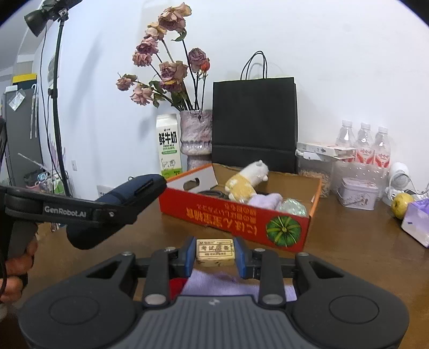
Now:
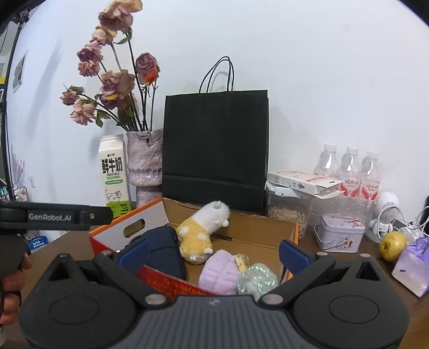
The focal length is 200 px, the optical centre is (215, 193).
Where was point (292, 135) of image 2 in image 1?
[316, 113]
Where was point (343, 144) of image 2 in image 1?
[357, 121]
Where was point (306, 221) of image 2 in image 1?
[330, 182]
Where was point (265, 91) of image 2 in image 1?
[292, 78]
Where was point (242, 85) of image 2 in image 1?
[273, 73]
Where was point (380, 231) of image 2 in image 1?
[393, 196]
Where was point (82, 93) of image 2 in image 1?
[136, 80]
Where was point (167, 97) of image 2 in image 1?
[214, 83]
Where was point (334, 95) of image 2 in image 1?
[349, 81]
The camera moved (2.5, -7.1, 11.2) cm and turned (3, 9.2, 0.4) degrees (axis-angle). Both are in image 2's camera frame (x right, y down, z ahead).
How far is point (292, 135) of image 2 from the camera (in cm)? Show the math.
Same point in image 1: (316, 113)
Lens distortion: too large to triangulate
Depth ~ 46.7 cm
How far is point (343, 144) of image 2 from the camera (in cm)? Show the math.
Same point in image 1: (357, 121)
Lens distortion: too large to triangulate
Depth ~ 42.6 cm
